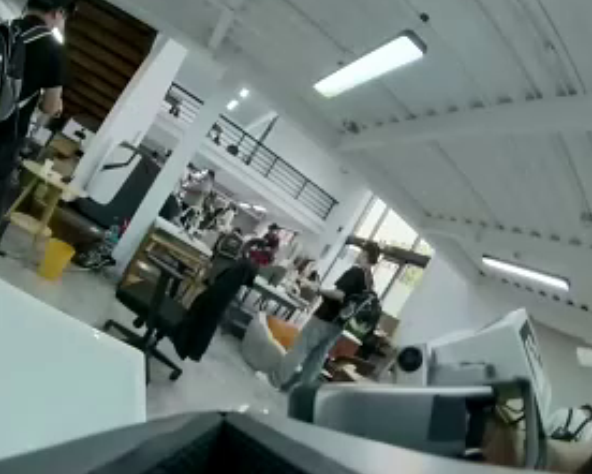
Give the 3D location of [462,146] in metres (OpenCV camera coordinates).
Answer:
(1.517, -0.810, 2.879)

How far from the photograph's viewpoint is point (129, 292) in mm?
1642

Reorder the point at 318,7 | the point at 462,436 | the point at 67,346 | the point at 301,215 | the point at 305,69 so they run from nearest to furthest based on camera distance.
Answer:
1. the point at 462,436
2. the point at 67,346
3. the point at 318,7
4. the point at 305,69
5. the point at 301,215

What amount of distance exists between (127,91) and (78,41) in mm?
1288

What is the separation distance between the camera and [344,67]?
7.265ft

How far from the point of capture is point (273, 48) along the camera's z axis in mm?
2879

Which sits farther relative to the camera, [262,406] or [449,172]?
[449,172]

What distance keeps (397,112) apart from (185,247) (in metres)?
2.35

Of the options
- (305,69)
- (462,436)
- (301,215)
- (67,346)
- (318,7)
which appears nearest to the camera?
(462,436)

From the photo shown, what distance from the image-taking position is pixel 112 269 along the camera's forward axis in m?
2.94

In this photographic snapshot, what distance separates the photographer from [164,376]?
74.61 inches

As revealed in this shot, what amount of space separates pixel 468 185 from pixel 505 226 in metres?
0.79

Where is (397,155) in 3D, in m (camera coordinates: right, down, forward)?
(1.146, -0.903, 3.641)

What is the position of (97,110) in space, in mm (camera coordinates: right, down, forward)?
(-2581, -1772, 3692)

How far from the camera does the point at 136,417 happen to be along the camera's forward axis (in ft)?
2.28

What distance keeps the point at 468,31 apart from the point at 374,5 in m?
0.61

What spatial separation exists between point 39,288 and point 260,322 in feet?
6.64

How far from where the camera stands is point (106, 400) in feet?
2.25

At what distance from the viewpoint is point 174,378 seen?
74.70 inches

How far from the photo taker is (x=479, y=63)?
192.2cm

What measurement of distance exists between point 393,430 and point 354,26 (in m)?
2.64

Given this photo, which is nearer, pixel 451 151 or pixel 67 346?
pixel 67 346

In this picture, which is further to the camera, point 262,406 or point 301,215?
point 301,215
